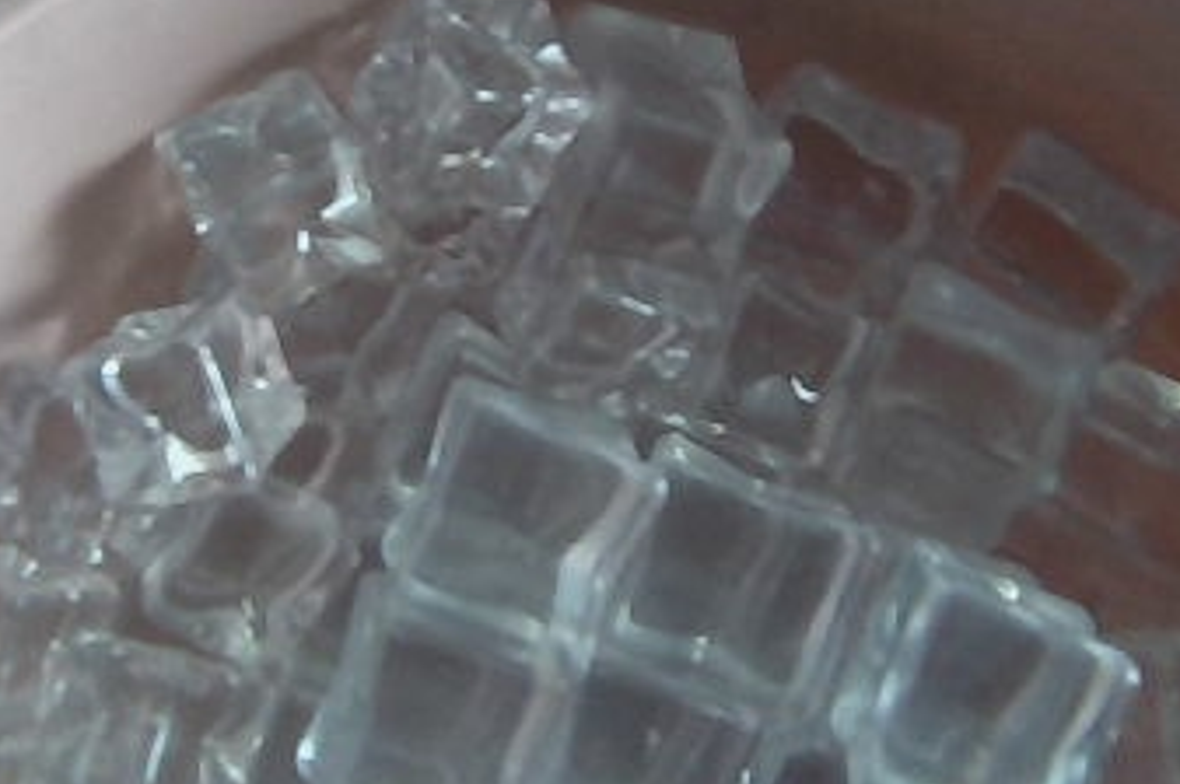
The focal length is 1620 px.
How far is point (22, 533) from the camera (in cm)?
18.3
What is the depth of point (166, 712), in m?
0.18
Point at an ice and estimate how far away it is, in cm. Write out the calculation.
Position in the image: (985, 694)
Opposite edges: (859, 655), (1100, 758)
Apparent span = sqrt((1100 - 859)^2 + (758 - 655)^2) = 262 px
Real span: about 2.5 cm
Depth = focal length * real span / apparent span = 1620 * 2.5 / 262 = 15.5 cm
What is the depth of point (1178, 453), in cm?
18.9
